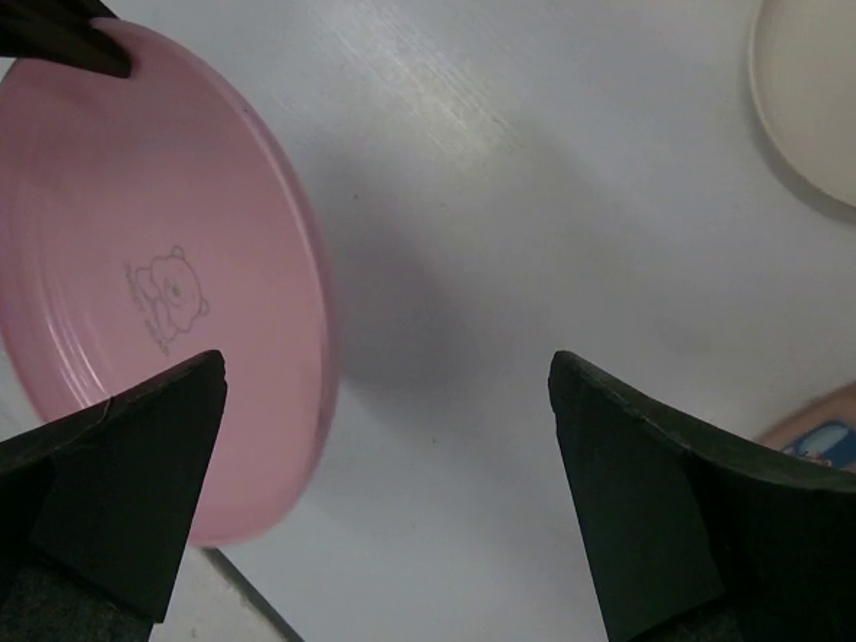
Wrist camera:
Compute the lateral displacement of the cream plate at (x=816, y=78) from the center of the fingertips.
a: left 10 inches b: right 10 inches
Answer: b
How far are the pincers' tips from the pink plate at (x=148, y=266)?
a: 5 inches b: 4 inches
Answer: a
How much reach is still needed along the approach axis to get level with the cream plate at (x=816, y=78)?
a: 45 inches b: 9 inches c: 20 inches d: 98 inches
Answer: b
